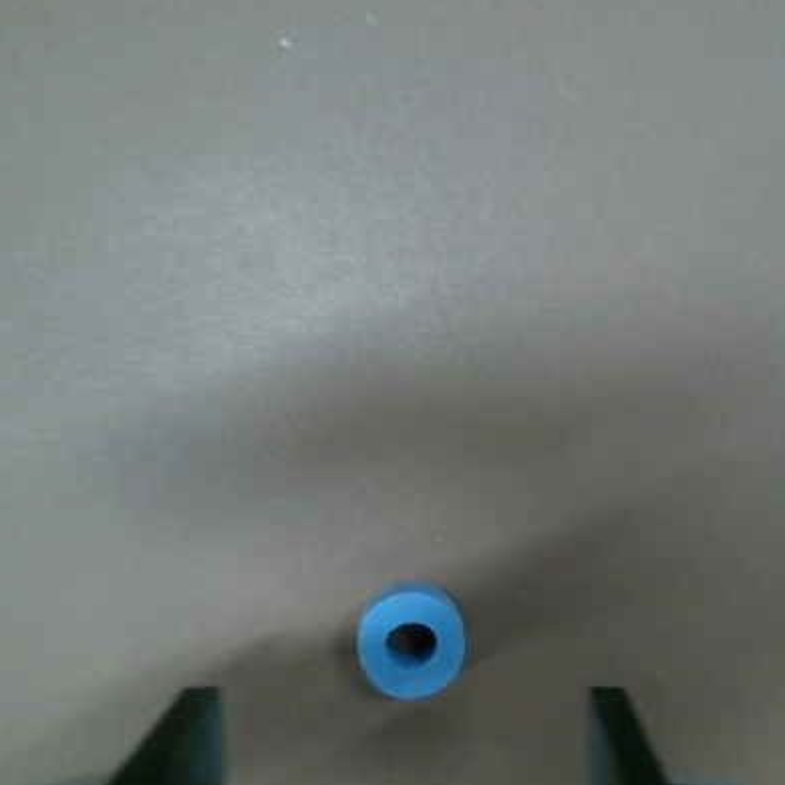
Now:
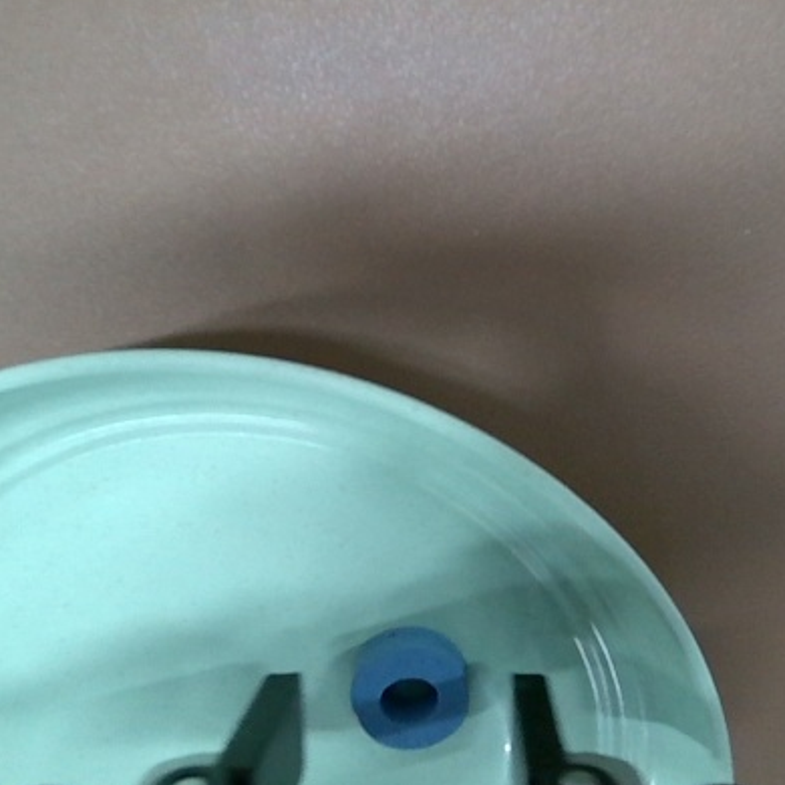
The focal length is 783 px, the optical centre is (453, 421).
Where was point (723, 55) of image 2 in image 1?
[26, 641]
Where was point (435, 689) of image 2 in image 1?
moved
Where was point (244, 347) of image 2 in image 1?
out of view
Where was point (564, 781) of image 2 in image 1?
on the gripper
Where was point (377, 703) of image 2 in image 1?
moved
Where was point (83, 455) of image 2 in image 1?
out of view
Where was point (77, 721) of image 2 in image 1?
out of view
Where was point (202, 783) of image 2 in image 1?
on the gripper
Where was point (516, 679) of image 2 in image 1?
on the gripper
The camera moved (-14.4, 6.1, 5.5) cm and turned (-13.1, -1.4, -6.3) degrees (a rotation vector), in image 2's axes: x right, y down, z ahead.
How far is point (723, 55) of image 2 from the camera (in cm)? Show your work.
In image 1: (26, 641)
Lens distortion: small
Without the rotation = (26, 641) rotated by (13.1, 1.4, 6.3) degrees = (52, 411)
Shift in x = 52 - 723 = -671 px
Pixels from centre = 52 - 453 = -401 px
Depth = (focal length × move right - pixels from centre × move ahead) / shift = (783 × (-14.4) - (-401) × 5.5) / (-671) = (-11275.2 - (-2205.5)) / (-671) = -9069.7 / (-671) = 13.5 cm
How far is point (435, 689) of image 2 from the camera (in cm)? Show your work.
In image 1: it moved, so can't triangulate
Estimated depth ≈ 16.1 cm
